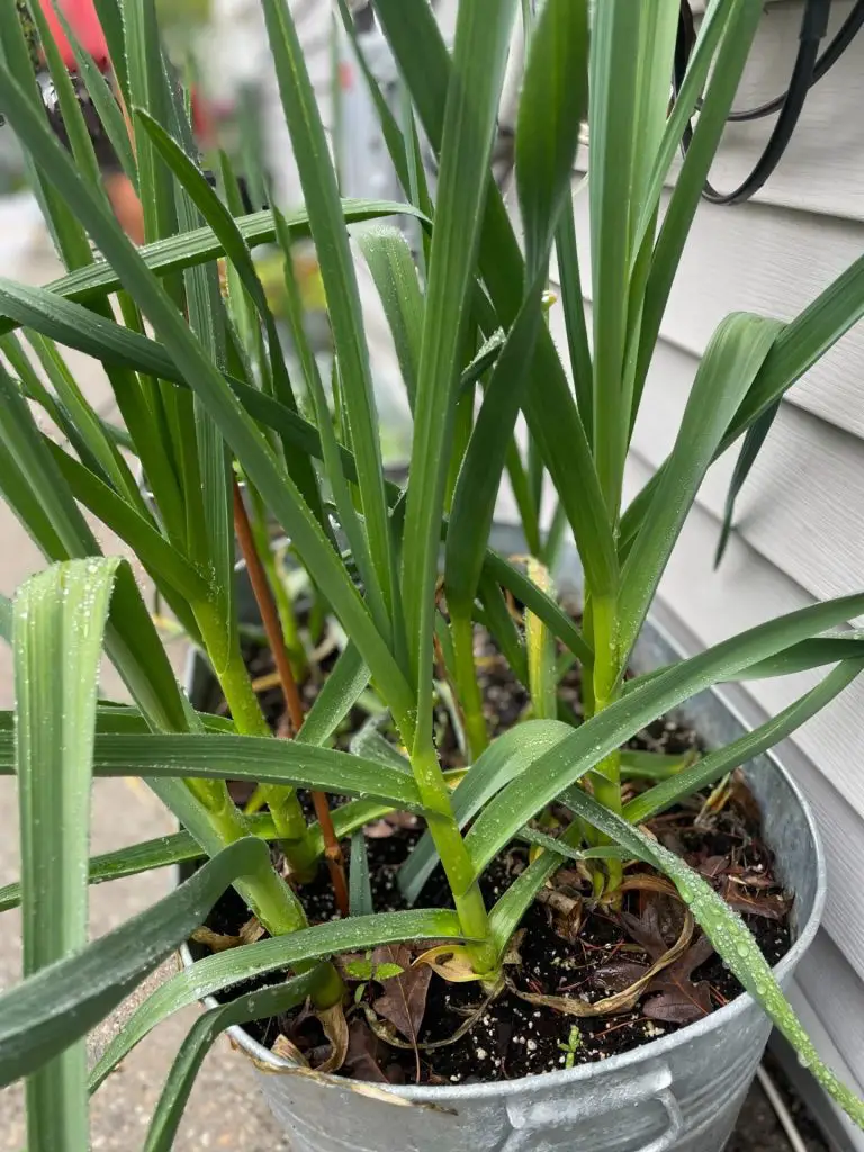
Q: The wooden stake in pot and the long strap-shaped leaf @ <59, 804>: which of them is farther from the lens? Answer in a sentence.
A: Given the wooden stake in pot and the long strap-shaped leaf @ <59, 804>, the farther one from the lens is the wooden stake in pot.
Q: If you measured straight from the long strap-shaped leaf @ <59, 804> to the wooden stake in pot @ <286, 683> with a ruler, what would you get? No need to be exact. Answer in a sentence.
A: The long strap-shaped leaf @ <59, 804> and the wooden stake in pot @ <286, 683> are 29 cm apart.
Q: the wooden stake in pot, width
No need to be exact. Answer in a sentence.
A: The wooden stake in pot is approximately 1 cm in width.
